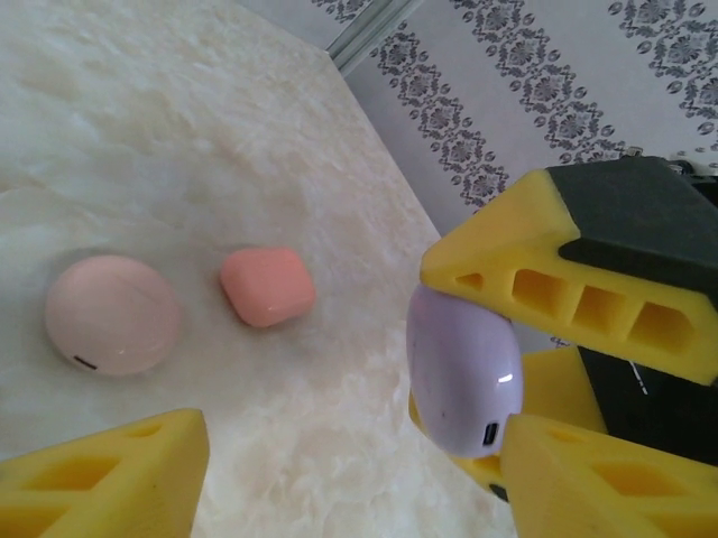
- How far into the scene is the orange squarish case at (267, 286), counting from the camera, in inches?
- 9.3 inches
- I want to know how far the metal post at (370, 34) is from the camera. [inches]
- 26.0 inches
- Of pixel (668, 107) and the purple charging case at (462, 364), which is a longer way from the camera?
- pixel (668, 107)
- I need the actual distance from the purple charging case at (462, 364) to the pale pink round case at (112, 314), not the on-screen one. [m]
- 0.131 meters
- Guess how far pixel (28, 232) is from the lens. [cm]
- 17.5 centimeters
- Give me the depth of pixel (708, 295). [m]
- 0.077 meters
